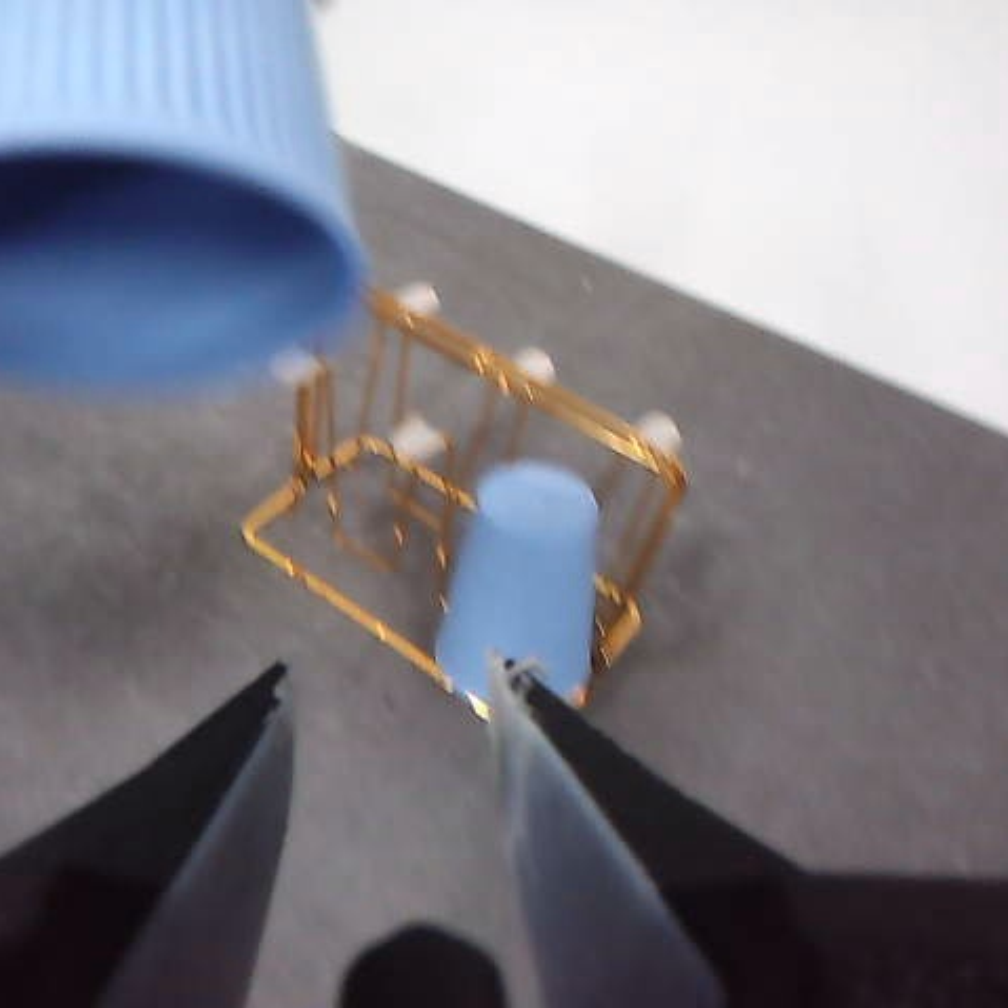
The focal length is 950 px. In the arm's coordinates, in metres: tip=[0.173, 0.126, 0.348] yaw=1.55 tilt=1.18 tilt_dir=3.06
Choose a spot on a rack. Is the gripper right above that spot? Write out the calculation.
Rack: at (352, 613)
Where the gripper would land: below the picture
Gap right in the picture ≈ 0.019 m
Gap up in the picture ≈ 0.279 m
Picture right, in the arm's axes = (cos(yaw), sin(yaw)) = (cos(1.55), sin(1.55)) = (0.021, 1.000)
Picture up, in the arm's axes = (-sin(yaw), cos(yaw)) = (-1.000, 0.021)
Move = gap right · picture right + gap up · picture up = 0.019 · (0.021, 1.000) + 0.279 · (-1.000, 0.021) = (-0.279, 0.025) m
Target = tip + move = (0.173, 0.126) + (-0.279, 0.025) = (-0.106, 0.151) m
Length of the move = √((-0.279)² + 0.025²) = 0.280 m
Lined up (within 0.02 m)? 0.280 ≥ 0.02, so no
